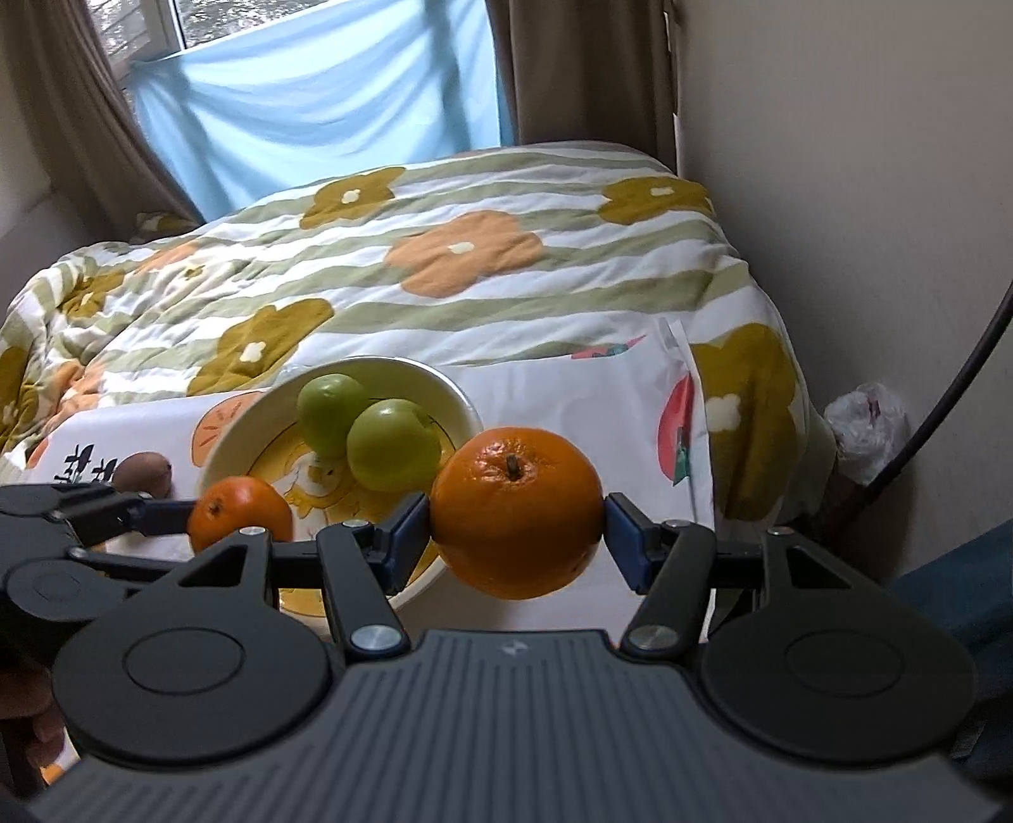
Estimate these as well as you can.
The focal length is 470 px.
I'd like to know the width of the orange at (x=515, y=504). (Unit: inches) It measures about 1.9 inches.
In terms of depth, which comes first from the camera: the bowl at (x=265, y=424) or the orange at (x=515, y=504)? The orange.
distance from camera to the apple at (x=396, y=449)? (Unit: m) I'd say 0.253 metres.
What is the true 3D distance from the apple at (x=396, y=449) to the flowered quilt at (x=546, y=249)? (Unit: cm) Approximately 63.3 centimetres.
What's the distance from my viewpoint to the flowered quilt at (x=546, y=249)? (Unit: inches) I'd estimate 31.7 inches.
